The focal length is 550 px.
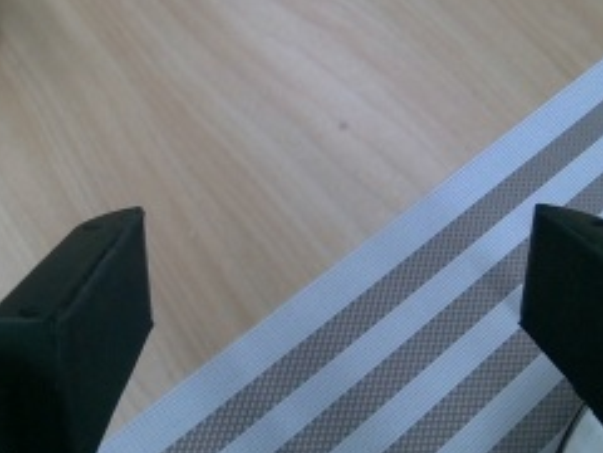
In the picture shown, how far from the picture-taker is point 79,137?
0.21 m

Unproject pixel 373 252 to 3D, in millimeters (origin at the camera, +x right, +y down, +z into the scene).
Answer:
(27, 10, 207)

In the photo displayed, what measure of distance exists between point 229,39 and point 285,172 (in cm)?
6.4

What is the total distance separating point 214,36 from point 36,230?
0.10 metres

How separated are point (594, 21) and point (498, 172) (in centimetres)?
9.5

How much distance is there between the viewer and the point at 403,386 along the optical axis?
194 mm

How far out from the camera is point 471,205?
0.22 m

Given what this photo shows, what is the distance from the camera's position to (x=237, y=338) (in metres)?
0.19

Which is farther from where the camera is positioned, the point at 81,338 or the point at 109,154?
the point at 109,154

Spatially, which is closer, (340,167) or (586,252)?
(586,252)

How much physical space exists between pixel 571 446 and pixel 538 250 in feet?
0.36

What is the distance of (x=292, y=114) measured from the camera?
0.22 meters

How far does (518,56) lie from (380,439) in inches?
6.69

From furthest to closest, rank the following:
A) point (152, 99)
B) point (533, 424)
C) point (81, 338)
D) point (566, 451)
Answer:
point (152, 99)
point (533, 424)
point (566, 451)
point (81, 338)

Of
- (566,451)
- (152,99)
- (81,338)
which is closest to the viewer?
(81,338)

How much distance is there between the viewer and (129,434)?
0.593 ft

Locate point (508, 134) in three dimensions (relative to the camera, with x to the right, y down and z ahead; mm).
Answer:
(86, -38, 227)

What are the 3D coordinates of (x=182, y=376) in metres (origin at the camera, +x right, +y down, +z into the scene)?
(-0.041, 0.051, 0.188)

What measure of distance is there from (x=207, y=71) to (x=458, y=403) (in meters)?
0.16

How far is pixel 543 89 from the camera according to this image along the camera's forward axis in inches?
9.28

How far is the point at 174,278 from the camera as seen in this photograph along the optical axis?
0.20 meters

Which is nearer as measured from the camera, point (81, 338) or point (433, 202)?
point (81, 338)

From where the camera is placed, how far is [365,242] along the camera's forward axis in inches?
8.18
